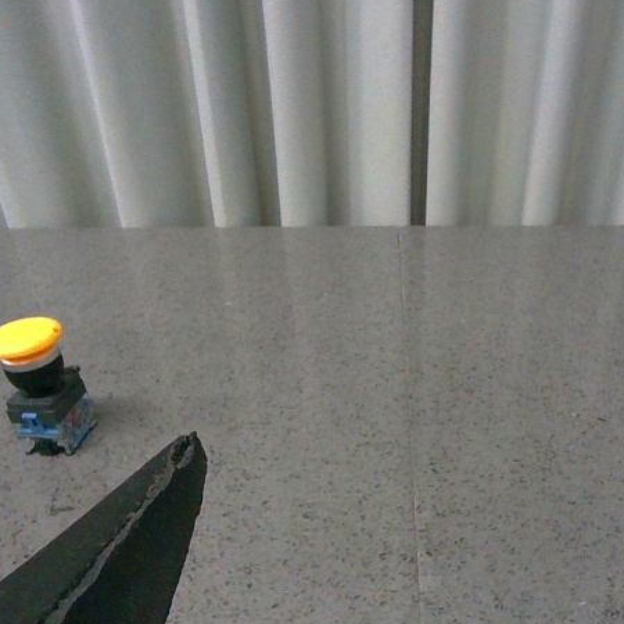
The yellow button seen at column 35, row 383 is at a depth of 30.0 centimeters.
Lining my fingers up with the yellow button seen at column 35, row 383 takes a sideways move of 19.0 centimeters left.
